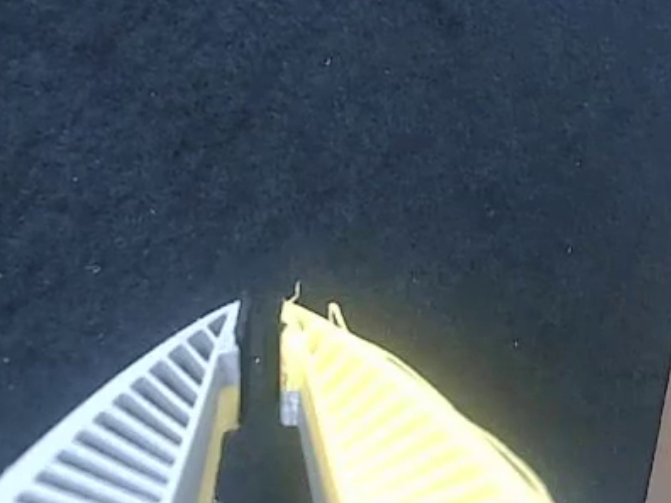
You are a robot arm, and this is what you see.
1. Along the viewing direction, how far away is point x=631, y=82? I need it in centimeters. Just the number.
25.9
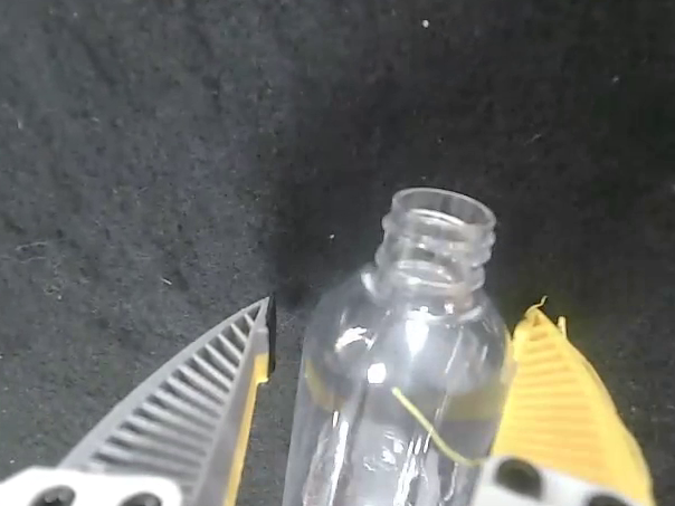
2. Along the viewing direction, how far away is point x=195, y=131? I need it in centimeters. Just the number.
12.1
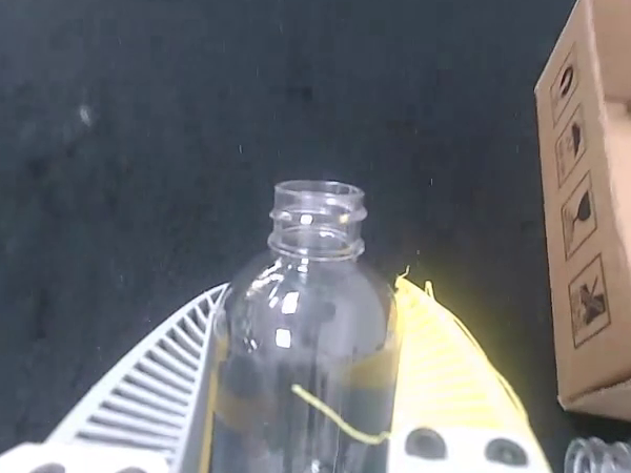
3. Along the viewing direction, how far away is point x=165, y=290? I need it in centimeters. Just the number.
19.6
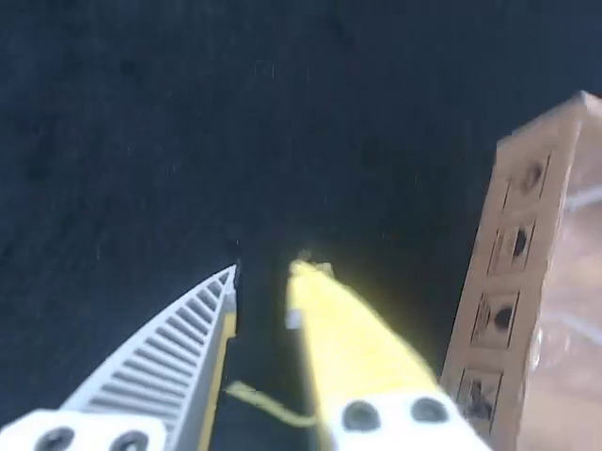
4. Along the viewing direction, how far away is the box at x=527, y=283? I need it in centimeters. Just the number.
16.6
